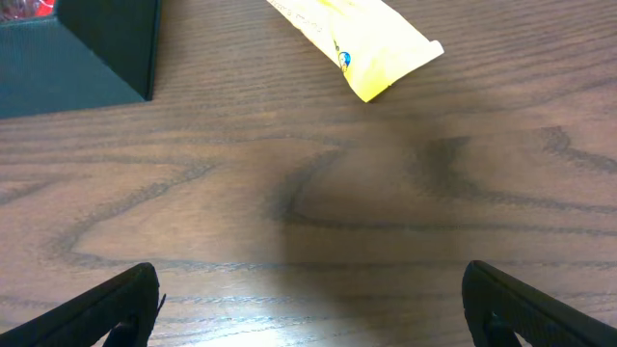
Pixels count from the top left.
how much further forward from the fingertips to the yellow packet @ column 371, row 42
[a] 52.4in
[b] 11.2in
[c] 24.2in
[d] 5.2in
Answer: d
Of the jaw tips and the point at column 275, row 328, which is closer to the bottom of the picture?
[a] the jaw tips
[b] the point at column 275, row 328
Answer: b
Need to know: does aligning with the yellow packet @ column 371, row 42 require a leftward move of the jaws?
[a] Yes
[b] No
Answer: b
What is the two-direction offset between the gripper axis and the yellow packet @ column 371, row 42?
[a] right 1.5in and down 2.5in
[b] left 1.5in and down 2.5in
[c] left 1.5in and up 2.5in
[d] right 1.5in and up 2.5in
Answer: d
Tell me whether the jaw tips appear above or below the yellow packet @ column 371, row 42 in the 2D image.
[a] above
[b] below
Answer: b
